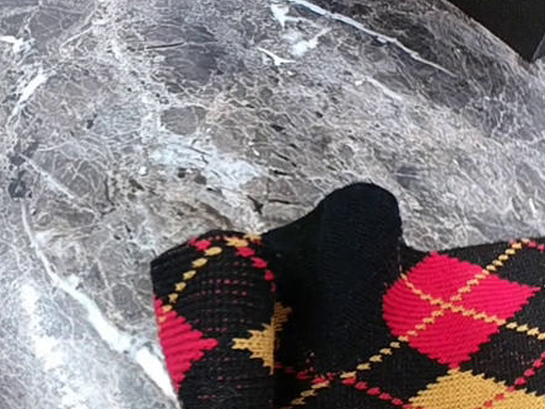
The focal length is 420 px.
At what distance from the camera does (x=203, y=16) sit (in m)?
0.190

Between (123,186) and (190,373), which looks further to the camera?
(123,186)

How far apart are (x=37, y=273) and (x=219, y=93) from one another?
0.095m

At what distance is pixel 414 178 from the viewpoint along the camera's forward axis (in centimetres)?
14.2

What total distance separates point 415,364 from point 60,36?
212mm

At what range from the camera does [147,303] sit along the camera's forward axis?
4.55 inches

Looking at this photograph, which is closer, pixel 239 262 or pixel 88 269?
pixel 239 262

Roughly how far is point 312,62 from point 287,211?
75 mm

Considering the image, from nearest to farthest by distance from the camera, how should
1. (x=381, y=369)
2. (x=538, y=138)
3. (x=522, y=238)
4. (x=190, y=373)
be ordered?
(x=190, y=373)
(x=381, y=369)
(x=522, y=238)
(x=538, y=138)

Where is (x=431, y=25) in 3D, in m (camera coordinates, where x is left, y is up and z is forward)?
(-0.083, 0.092, 0.194)

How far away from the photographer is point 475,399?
0.098 meters

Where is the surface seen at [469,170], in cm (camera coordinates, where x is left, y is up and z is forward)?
(-7.4, 1.3, 14.6)

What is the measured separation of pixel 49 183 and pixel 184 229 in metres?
0.056

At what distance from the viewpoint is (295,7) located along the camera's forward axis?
0.195 metres

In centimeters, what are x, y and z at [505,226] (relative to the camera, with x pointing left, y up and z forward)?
(-8.3, -0.7, 13.4)

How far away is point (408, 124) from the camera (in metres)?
0.156

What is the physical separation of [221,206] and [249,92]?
53 millimetres

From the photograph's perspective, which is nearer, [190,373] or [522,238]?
[190,373]

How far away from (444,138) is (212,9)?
0.126m

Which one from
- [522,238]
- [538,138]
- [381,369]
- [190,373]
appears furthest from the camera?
[538,138]

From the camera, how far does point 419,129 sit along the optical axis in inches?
6.10

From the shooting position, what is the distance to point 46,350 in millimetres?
106

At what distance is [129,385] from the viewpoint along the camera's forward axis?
103 mm
